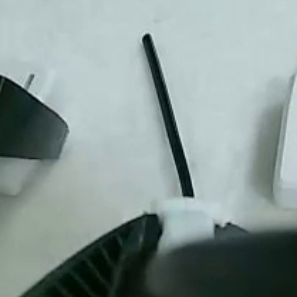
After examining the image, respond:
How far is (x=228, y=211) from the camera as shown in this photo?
230 millimetres

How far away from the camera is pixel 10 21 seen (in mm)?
287

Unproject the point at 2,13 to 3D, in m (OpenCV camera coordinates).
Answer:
(-0.064, -0.059, 0.290)

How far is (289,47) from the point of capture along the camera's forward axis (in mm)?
256

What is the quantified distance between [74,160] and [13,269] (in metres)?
0.046

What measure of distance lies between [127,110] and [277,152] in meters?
0.062

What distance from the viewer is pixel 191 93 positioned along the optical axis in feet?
0.834

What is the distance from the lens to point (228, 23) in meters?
0.266

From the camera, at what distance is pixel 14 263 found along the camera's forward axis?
0.236 metres

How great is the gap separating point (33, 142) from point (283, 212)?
9.0 centimetres

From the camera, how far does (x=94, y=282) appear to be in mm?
113

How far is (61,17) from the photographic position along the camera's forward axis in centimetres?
28.3

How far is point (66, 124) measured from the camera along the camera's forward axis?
24.8 cm

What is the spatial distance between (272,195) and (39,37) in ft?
0.402

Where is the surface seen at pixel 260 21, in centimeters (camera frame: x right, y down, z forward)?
(4.6, -5.2, 26.3)

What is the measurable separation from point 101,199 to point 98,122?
0.107 ft

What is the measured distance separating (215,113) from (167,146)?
23mm

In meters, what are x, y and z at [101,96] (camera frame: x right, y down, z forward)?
(-0.019, -0.021, 0.262)
